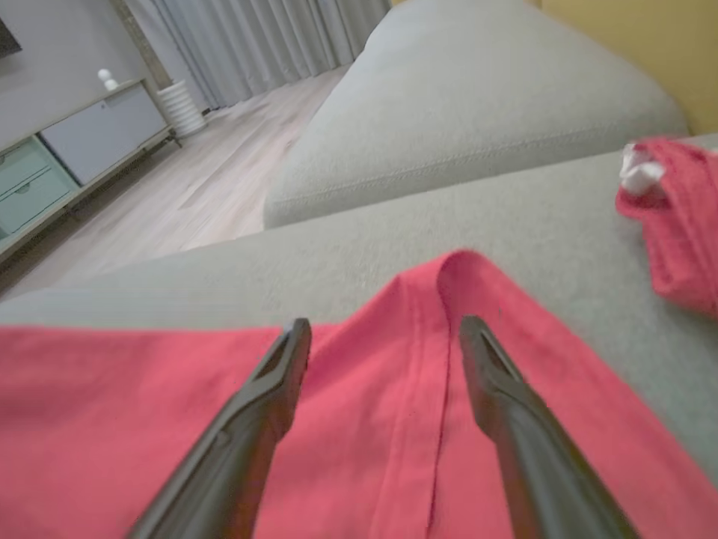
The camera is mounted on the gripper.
Where along the depth axis is the surface at (583, 167), counting from the camera?
[A] 182 millimetres
[B] 79 millimetres
[C] 277 millimetres
[D] 120 millimetres
Answer: C
Estimate the distance between the camera and the red cloth @ (380, 449).
[A] 239 millimetres
[B] 130 millimetres
[C] 71 millimetres
[D] 39 millimetres
Answer: B
Tell me the distance from the viewpoint to the surface at (47, 156).
[A] 1959 millimetres
[B] 2798 millimetres
Answer: A
What's the camera's distance to the low cabinet @ (12, 188)?
[A] 1170 millimetres
[B] 2727 millimetres
[C] 766 millimetres
[D] 1786 millimetres
Answer: D
Need depth of the surface at (637, 477) from the camera.
[A] 100 millimetres
[B] 174 millimetres
Answer: A
Which is closer to the camera if you compare the surface at (483, 162) and the surface at (224, 43)?
[A] the surface at (483, 162)
[B] the surface at (224, 43)
Answer: A
Checking: how far is the surface at (91, 391) from my camera right now?
[A] 297 millimetres
[B] 177 millimetres
[C] 62 millimetres
[D] 105 millimetres
Answer: B
Please give distance of the low cabinet @ (12, 188) from the red cloth @ (380, 449).
[A] 2369 millimetres
[B] 4215 millimetres
Answer: A
